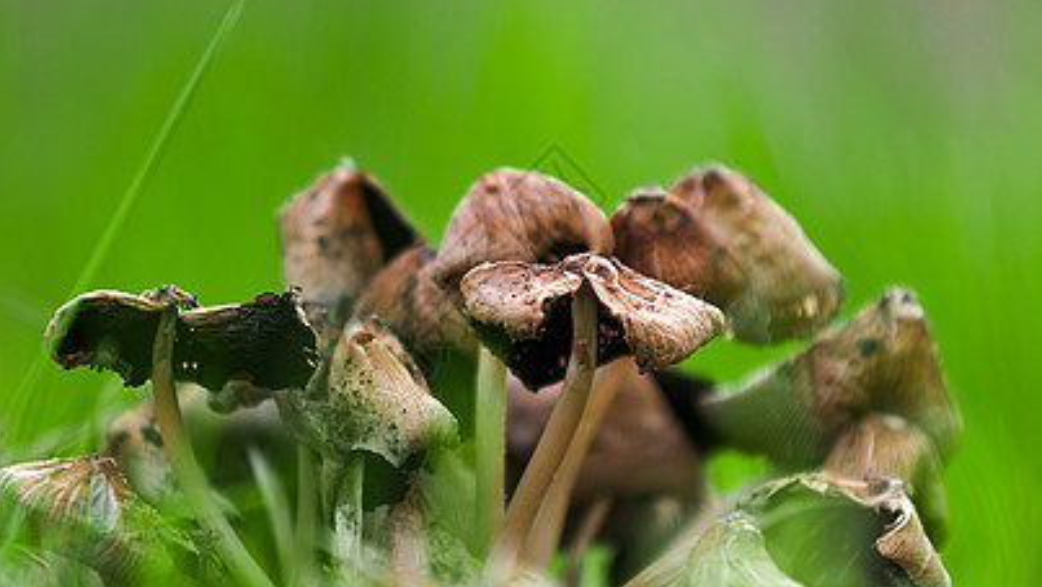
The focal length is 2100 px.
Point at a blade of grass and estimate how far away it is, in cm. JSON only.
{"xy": [120, 218], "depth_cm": 21.0}
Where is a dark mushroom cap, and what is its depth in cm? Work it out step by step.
Location: (197, 345)
Opposite edges: (47, 329), (314, 347)
Span in pixels = √((314 - 47)² + (347 - 329)²) = 268 px
Real span ≈ 2.5 cm
Depth = focal length × real span / span in pixels = 2100 × 2.5 / 268 = 19.6 cm
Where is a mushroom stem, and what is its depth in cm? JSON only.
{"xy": [195, 471], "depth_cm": 20.0}
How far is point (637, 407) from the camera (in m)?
0.230
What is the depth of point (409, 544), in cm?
19.9
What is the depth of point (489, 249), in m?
0.202
